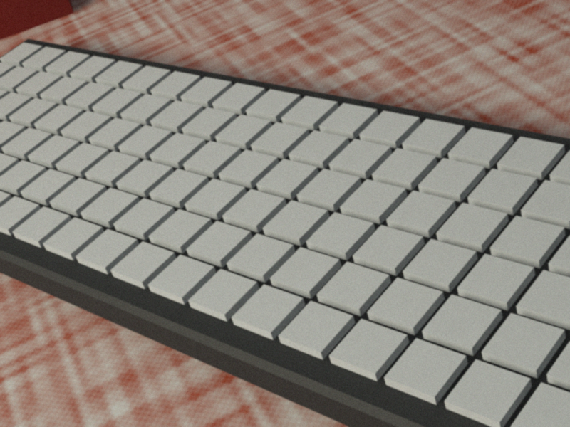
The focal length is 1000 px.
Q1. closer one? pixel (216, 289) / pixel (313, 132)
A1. pixel (216, 289)

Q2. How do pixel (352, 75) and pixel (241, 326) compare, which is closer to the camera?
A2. pixel (241, 326)

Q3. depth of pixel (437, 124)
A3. 35.9 cm

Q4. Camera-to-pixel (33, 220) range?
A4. 37.8 cm

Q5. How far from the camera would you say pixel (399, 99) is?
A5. 41.1 cm

